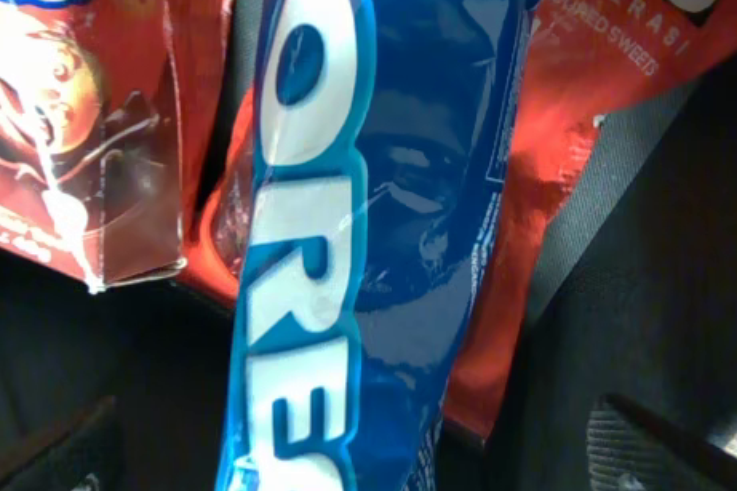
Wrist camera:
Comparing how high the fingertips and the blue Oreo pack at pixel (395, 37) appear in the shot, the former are lower.
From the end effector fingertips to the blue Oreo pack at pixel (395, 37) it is 68 millimeters.
